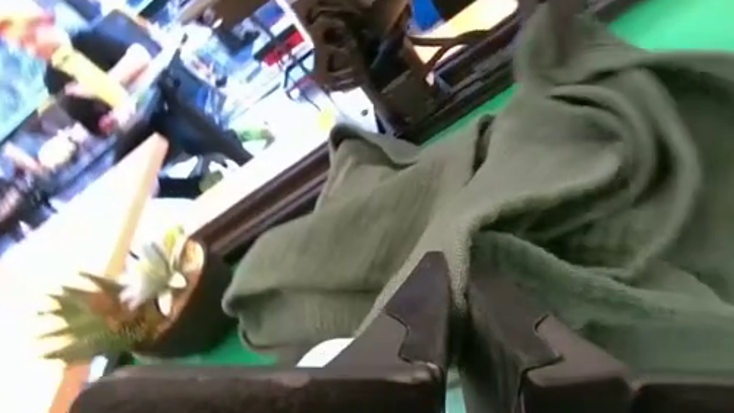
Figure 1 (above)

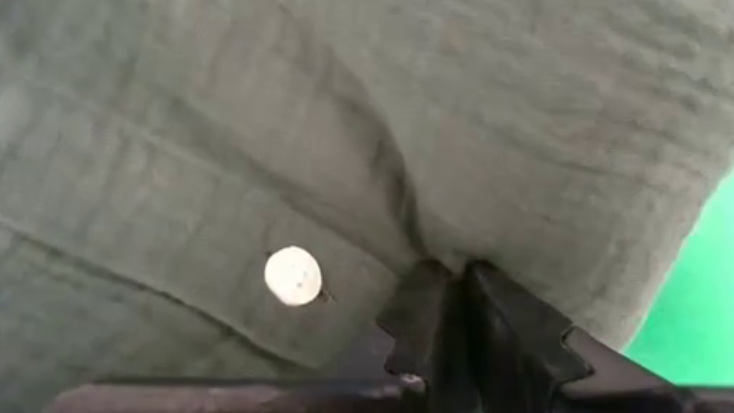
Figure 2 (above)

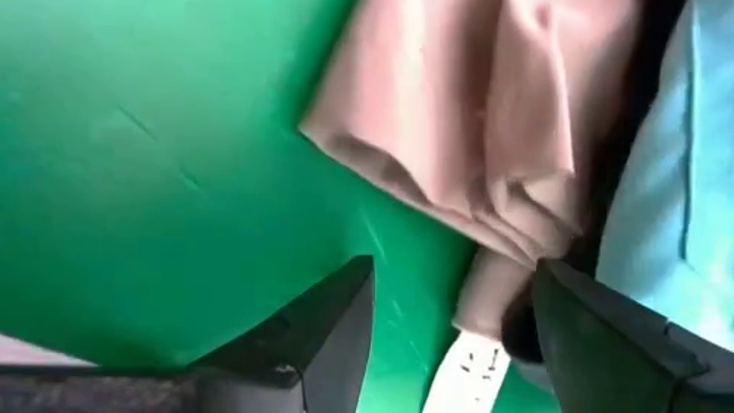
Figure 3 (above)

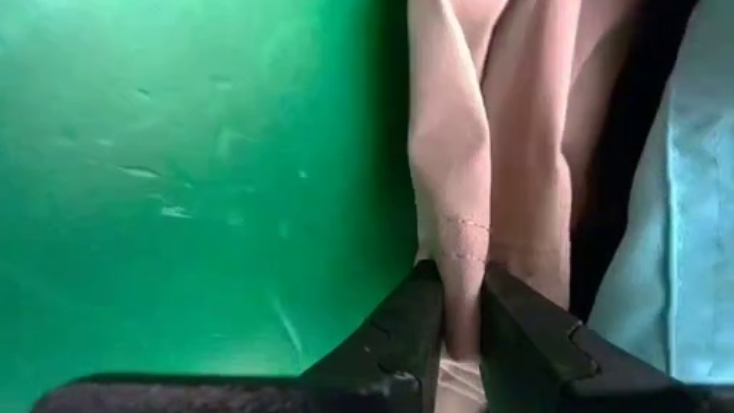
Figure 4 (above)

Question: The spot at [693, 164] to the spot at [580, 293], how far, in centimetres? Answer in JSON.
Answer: {"estimate_cm": 4.9}

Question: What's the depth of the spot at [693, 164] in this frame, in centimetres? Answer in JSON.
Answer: {"estimate_cm": 11.8}

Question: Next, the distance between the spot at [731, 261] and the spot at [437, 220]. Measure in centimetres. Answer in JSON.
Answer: {"estimate_cm": 8.9}

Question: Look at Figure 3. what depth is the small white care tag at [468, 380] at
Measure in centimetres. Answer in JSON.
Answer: {"estimate_cm": 14.1}

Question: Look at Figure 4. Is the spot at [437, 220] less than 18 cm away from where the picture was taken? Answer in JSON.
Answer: {"estimate": true}

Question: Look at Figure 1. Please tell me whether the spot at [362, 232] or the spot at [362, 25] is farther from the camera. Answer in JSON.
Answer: {"estimate": "spot at [362, 25]"}

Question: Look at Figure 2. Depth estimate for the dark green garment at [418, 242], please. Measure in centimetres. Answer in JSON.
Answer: {"estimate_cm": 10.5}

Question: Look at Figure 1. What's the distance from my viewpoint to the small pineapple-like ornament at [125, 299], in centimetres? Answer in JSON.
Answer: {"estimate_cm": 35.2}

